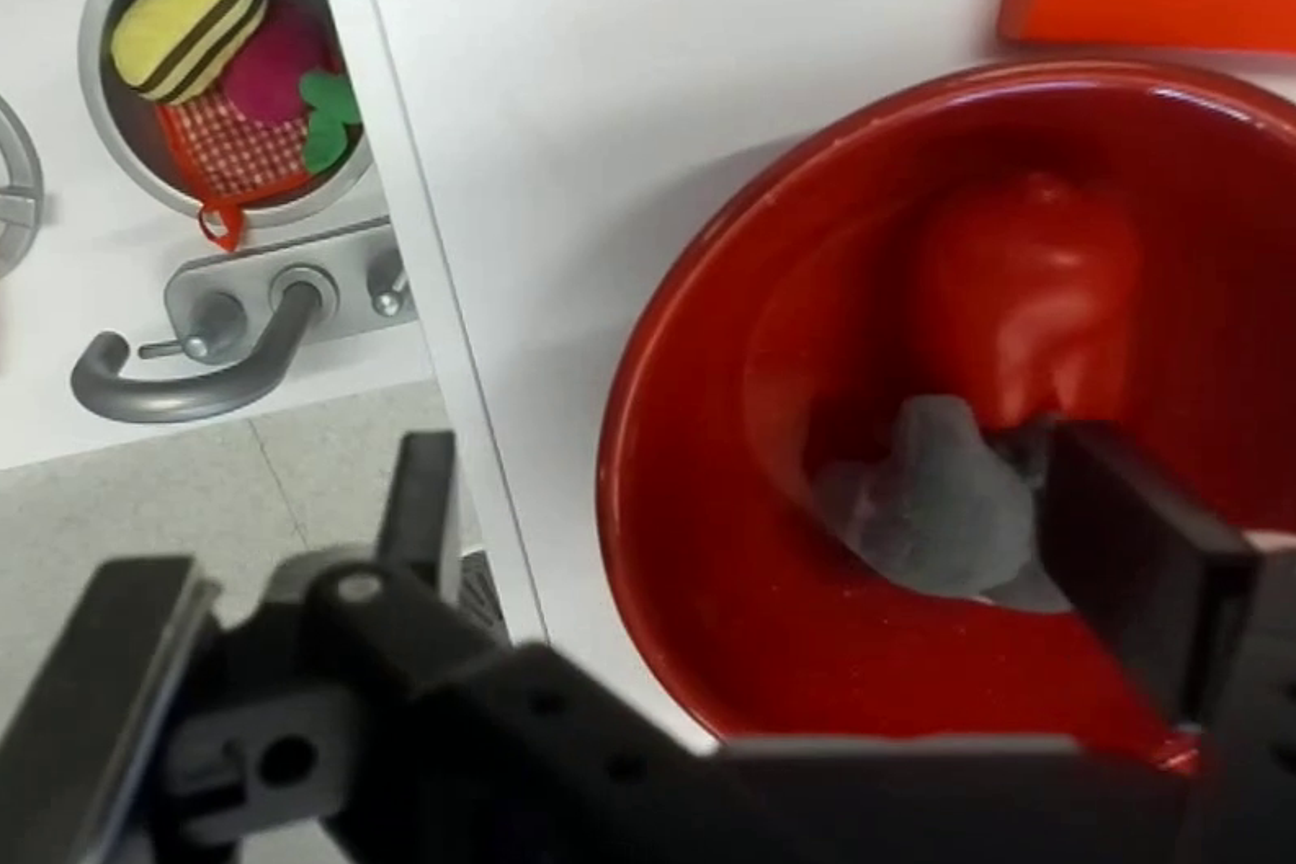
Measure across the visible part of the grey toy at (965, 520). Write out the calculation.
Actual span ≈ 3.4 cm
Opposite edges: (899, 585), (1018, 469)
Apparent span = sqrt((1018 - 899)^2 + (585 - 469)^2) = 166 px
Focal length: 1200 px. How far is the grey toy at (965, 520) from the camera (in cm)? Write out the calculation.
Distance = focal length * actual span / apparent span = 1200 * 3.4 / 166 = 24.6 cm
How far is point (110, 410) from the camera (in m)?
0.515
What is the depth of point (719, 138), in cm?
25.3
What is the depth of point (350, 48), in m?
0.245
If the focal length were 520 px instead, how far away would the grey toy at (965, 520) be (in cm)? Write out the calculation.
Distance = focal length * actual span / apparent span = 520 * 3.4 / 166 = 10.7 cm
